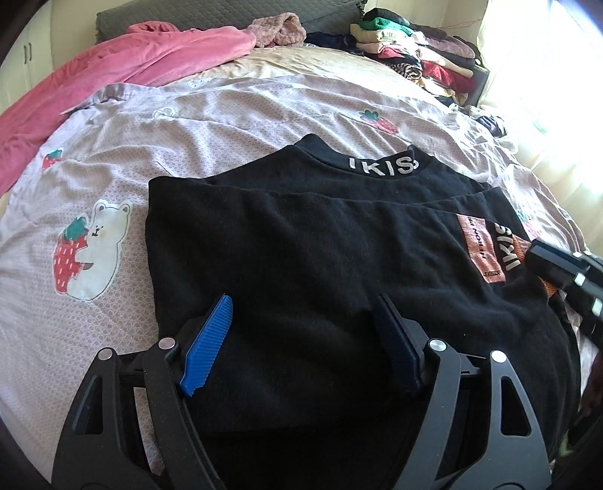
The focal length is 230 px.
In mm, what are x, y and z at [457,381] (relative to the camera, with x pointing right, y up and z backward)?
(47, -43, -49)

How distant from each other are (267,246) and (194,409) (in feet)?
0.300

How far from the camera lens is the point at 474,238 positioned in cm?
16.4

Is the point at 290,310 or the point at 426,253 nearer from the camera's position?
the point at 290,310

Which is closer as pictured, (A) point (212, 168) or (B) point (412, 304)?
(B) point (412, 304)

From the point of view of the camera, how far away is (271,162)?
0.184 meters

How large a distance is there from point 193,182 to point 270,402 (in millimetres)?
137

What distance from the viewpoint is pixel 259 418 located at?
74 mm

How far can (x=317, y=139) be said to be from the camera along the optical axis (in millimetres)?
206

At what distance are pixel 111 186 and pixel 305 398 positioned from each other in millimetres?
224

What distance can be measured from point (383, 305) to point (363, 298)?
16mm

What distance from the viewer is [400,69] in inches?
42.65

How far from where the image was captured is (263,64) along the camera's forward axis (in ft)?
1.910

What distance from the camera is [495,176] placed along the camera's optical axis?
0.274 metres

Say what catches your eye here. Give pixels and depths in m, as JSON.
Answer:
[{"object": "black sweatshirt", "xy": [302, 256], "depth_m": 0.122}]

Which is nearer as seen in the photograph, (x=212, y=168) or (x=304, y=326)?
(x=304, y=326)

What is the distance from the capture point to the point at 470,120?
0.463 meters

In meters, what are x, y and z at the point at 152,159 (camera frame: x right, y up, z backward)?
(-0.145, 0.079, -0.182)
